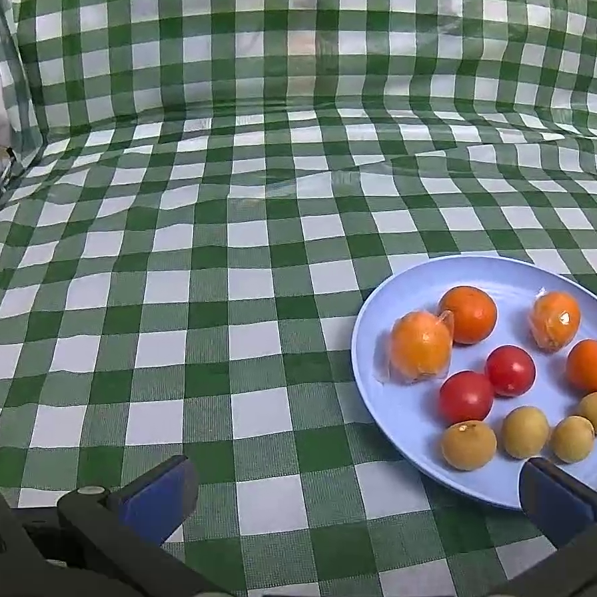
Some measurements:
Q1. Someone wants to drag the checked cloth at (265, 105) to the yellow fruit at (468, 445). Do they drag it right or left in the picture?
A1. right

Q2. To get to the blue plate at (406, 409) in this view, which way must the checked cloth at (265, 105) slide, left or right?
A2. right

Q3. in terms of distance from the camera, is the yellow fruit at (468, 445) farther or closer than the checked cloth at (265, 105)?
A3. closer

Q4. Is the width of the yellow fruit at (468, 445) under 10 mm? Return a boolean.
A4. false

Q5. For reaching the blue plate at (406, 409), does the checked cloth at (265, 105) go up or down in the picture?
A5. down

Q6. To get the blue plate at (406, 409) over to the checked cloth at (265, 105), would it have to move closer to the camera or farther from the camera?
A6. farther

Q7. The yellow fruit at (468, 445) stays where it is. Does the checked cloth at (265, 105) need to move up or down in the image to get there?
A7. down

